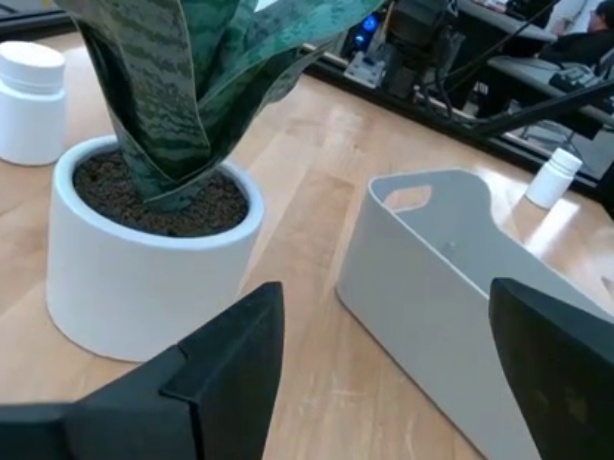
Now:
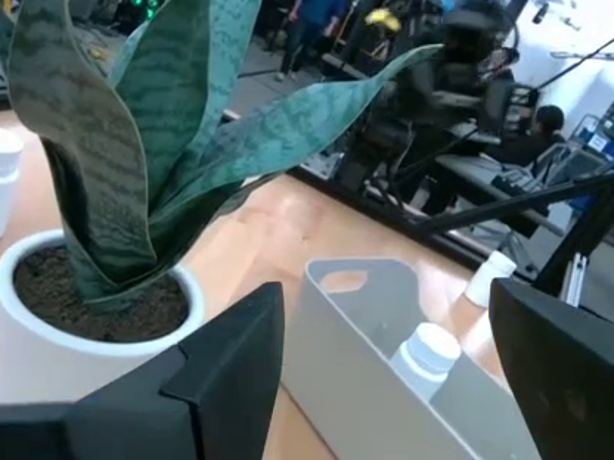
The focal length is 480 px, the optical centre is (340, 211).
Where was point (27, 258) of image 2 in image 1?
[84, 163]
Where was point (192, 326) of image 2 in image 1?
[254, 221]
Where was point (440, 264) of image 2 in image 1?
[499, 167]
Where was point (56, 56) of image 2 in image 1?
out of view
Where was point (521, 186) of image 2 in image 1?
[583, 83]
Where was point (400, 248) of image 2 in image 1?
[456, 152]
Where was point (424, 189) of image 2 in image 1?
[473, 100]
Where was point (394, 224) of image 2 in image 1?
[448, 130]
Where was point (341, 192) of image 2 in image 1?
[390, 99]
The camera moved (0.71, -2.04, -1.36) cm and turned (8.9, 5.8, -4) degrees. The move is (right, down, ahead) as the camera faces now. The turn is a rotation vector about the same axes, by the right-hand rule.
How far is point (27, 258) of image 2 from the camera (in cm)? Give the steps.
Match in image 1: (84, 163)
Lens distortion: small
With the camera's turn undone = (84, 163) rotated by (-8.9, -5.8, 4) degrees = (21, 217)
Shift in y = 217 - 258 = -41 px
Pixels from centre = 217 - 211 = 6 px
Depth = (focal length * move down - pixels from centre * move ahead) / shift = (480 * (-2.04) - 6 * (-1.36)) / (-41) = (-979.2 - (-8.16)) / (-41) = -971.04 / (-41) = 23.7 cm
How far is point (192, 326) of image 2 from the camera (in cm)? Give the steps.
Match in image 1: (254, 221)
Lens distortion: small
With the camera's turn undone = (254, 221) rotated by (-8.9, -5.8, 4) degrees = (198, 290)
Shift in y = 290 - 326 = -36 px
Pixels from centre = 290 - 211 = 79 px
Depth = (focal length * move down - pixels from centre * move ahead) / shift = (480 * (-2.04) - 79 * (-1.36)) / (-36) = (-979.2 - (-107.44)) / (-36) = -871.76 / (-36) = 24.2 cm
